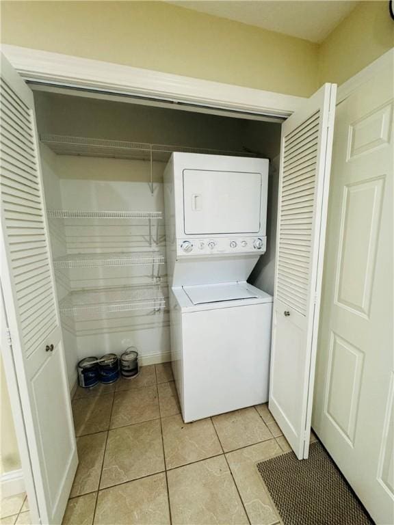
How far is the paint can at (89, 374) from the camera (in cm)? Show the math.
Endpoints: (87, 356), (87, 388)
True span ≈ 32.6 cm
Span in the image = 388 - 356 = 32 px
Focal length ≈ 220 px
Depth = focal length × true span / span in the image = 220 × 32.6 / 32 = 224.1 cm
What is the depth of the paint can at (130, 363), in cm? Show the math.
Endpoints: (128, 348), (130, 378)
True span ≈ 32.9 cm
Span in the image = √((130 - 128)² + (378 - 348)²) = 30 px
Depth = focal length × true span / span in the image = 220 × 32.9 / 30 = 241.3 cm
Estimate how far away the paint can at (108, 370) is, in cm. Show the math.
Endpoints: (108, 353), (108, 384)
True span ≈ 32.6 cm
Span in the image = 384 - 353 = 31 px
Depth = focal length × true span / span in the image = 220 × 32.6 / 31 = 231.4 cm
